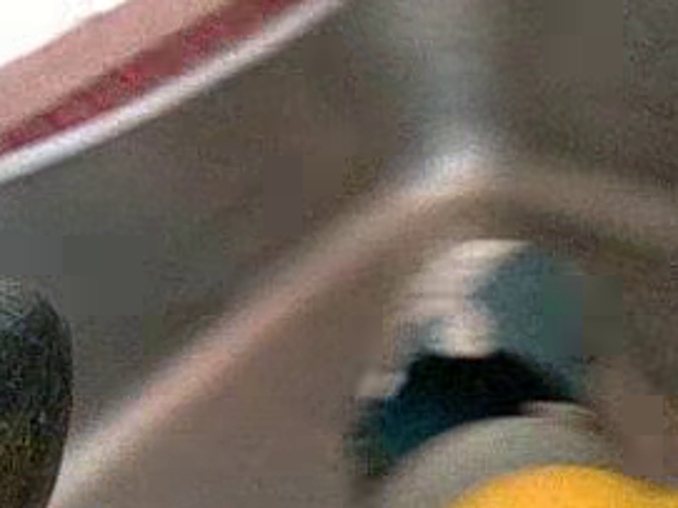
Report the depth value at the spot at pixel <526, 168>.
about 53.9 cm
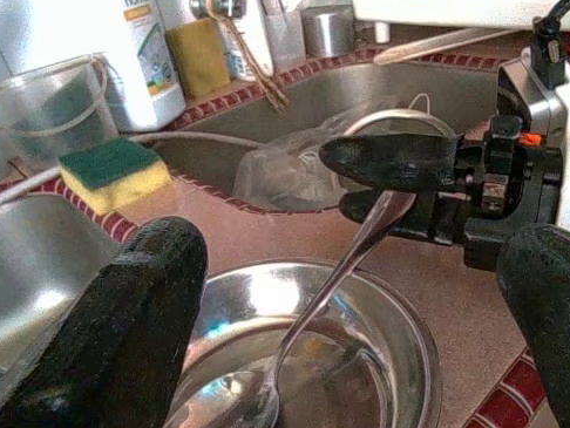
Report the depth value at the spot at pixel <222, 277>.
about 25.1 cm
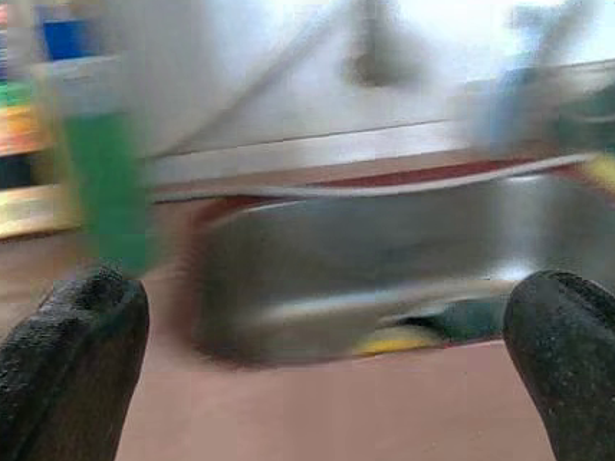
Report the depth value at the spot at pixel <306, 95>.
about 67.2 cm
